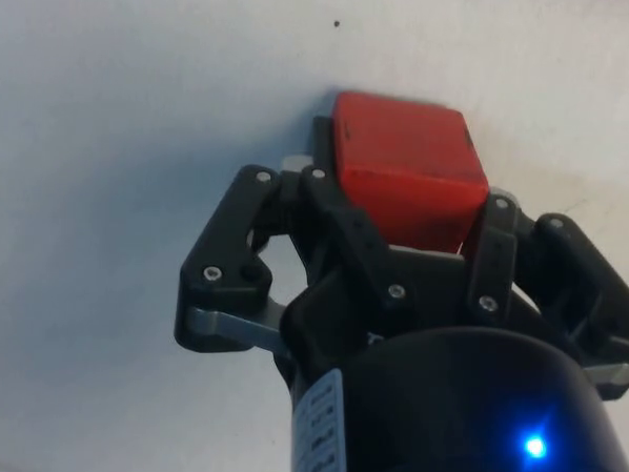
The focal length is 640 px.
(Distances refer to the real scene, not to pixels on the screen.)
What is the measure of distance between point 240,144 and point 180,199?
41mm

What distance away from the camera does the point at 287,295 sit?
0.328 meters

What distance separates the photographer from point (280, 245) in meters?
0.305

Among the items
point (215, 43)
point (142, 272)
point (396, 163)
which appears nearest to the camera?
point (396, 163)

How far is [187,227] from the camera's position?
11.68 inches

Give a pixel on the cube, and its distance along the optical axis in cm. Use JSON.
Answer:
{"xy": [406, 167], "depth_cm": 21.4}

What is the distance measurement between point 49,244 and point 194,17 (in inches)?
5.31

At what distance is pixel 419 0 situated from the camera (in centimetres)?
23.0

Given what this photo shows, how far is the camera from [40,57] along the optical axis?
0.789 feet

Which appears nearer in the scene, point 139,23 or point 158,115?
point 139,23

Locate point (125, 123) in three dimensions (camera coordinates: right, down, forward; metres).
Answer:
(-0.076, -0.045, 0.260)

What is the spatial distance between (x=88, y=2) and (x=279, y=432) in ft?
0.935

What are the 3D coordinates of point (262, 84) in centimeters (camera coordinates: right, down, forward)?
(-2.0, -5.9, 25.0)

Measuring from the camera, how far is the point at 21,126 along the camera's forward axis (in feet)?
0.853

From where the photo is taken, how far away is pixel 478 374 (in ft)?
0.375

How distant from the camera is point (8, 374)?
0.367m

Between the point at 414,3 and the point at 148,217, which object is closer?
the point at 414,3

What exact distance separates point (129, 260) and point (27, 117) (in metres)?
0.083
